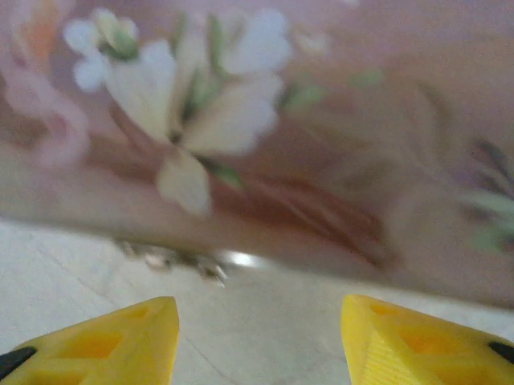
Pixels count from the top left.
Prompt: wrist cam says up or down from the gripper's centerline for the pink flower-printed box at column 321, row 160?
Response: It's up.

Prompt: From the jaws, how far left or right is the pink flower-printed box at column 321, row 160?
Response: 2.6 cm right or so.

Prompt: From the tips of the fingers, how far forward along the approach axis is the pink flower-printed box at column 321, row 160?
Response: About 5.1 cm, forward only.

